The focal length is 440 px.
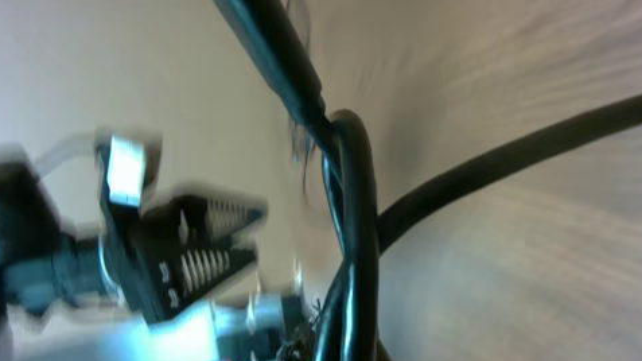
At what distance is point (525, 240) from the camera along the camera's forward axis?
1.065 ft

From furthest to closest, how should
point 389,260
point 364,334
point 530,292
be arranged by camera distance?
1. point 389,260
2. point 530,292
3. point 364,334

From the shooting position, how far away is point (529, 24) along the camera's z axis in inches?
11.41

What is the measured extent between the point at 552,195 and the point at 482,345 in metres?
0.182

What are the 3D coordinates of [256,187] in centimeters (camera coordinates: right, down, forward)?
(-15.4, 1.8, 107.4)

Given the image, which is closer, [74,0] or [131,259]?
[131,259]

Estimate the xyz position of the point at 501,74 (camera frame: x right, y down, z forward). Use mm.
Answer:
(137, -80, 324)

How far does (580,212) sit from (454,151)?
5.63 inches

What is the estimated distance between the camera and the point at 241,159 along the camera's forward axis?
1060mm

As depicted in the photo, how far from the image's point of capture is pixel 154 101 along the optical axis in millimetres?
984

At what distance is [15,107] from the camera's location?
912 millimetres

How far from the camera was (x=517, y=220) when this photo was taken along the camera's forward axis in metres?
0.331

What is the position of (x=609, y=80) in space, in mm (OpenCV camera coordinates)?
(165, -58, 240)

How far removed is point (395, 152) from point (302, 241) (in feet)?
1.889

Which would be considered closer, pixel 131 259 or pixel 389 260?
pixel 131 259

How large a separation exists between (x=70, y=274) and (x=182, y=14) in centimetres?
77.9

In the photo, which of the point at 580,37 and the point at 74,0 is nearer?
the point at 580,37

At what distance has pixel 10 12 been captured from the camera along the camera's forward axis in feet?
2.919

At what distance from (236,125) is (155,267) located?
30.47 inches

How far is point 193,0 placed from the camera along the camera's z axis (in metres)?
0.975

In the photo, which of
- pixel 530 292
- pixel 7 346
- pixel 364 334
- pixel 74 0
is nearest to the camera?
pixel 364 334

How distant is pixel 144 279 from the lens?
30.0 cm

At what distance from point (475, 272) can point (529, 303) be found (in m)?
0.066
